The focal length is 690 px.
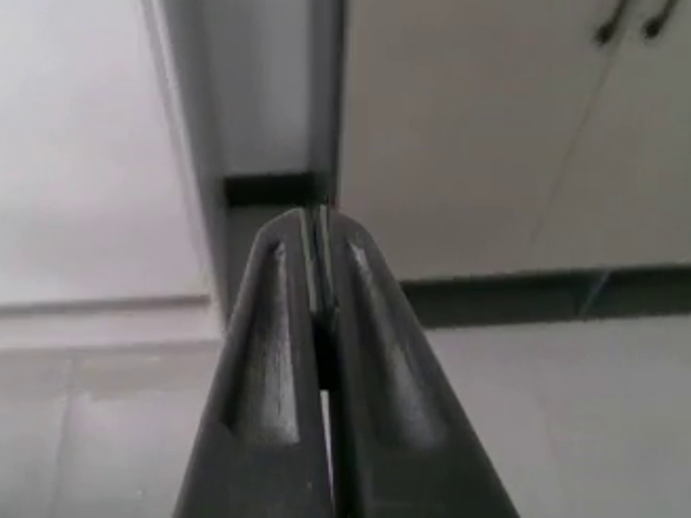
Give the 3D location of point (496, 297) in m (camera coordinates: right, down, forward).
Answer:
(0.241, 0.064, 1.168)

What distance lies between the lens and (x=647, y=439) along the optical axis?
43.94 inches

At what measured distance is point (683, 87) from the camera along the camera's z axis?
2.800 feet

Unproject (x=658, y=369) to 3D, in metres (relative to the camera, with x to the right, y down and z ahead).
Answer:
(0.497, 0.179, 1.166)

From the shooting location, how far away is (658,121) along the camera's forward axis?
35.58 inches

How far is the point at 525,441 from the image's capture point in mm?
1084

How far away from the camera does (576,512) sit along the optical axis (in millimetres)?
1052

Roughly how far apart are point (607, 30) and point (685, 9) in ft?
0.254

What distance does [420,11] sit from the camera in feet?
2.241

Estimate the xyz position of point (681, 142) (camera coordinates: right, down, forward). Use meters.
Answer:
(0.431, -0.152, 0.948)

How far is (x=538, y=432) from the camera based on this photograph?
1.092 m

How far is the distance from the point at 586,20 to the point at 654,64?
129 millimetres

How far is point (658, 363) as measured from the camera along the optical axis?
117.0cm

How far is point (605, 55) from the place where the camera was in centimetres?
78.4
